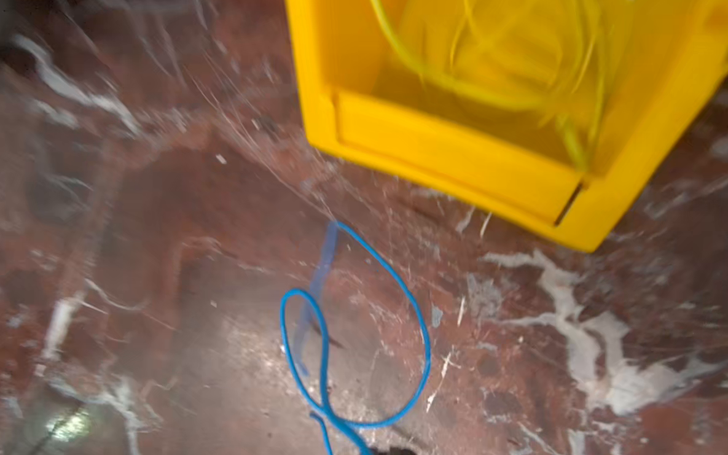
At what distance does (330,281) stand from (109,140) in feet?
0.50

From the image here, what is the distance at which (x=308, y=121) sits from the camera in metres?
0.17

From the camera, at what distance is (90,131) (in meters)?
0.25

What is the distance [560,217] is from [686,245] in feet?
0.21

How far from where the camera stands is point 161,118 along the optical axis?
23.6 centimetres

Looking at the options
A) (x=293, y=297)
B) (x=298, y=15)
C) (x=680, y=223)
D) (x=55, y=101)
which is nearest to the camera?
(x=298, y=15)

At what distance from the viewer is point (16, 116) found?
0.27 metres

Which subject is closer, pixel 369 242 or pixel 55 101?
pixel 369 242

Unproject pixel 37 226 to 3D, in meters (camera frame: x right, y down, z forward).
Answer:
(-0.194, 0.000, 0.258)

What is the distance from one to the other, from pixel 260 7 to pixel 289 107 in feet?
0.18

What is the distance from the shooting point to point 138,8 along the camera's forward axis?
244 millimetres

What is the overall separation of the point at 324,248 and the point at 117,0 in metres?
0.19

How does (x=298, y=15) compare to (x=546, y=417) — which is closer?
(x=298, y=15)

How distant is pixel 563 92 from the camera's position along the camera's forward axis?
174 millimetres

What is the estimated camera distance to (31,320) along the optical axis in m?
0.26

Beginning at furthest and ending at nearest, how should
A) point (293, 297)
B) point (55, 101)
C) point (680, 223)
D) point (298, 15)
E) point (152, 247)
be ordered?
1. point (55, 101)
2. point (152, 247)
3. point (293, 297)
4. point (680, 223)
5. point (298, 15)

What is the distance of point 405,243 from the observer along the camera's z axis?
0.19 m

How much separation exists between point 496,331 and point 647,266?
6.6 cm

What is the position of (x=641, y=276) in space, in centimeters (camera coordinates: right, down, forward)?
(11.5, 1.9, 16.5)

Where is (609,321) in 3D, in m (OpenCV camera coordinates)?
(0.103, 0.037, 0.167)

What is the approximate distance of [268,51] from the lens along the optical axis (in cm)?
21.9

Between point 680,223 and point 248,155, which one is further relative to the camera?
point 248,155

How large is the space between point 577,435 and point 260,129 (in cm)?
19.9
